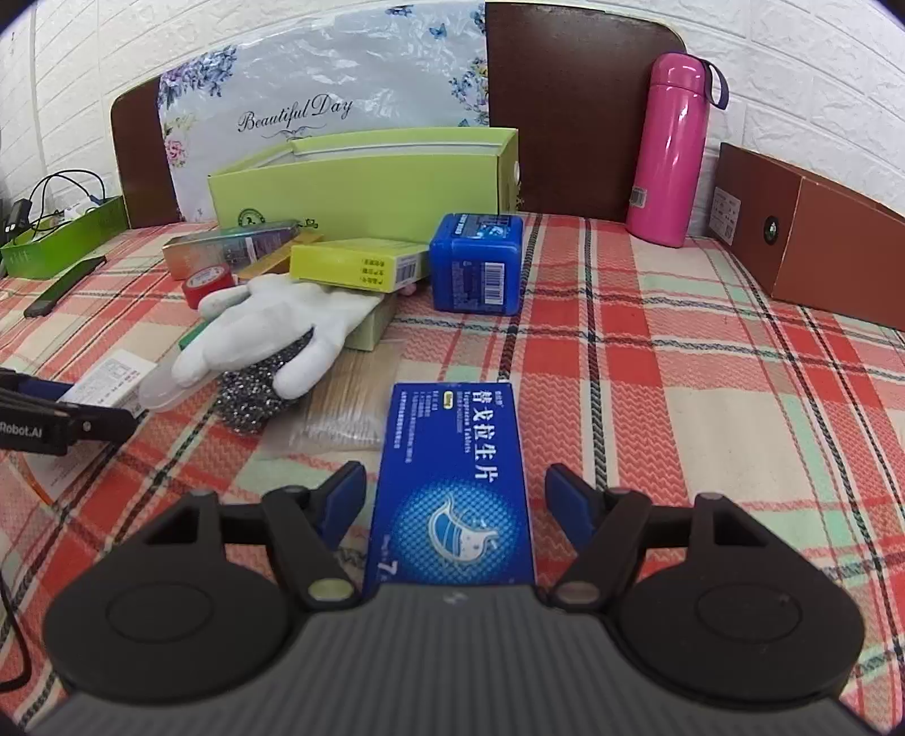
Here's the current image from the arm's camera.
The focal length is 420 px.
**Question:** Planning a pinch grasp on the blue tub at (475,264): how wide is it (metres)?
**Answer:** 0.059 metres

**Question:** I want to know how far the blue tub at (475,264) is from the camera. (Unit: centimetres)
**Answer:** 25.7 centimetres

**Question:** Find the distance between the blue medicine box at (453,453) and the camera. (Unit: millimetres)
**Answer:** 149 millimetres

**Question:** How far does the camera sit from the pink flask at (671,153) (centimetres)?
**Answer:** 31.6 centimetres

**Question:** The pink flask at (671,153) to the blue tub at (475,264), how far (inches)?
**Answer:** 9.4 inches

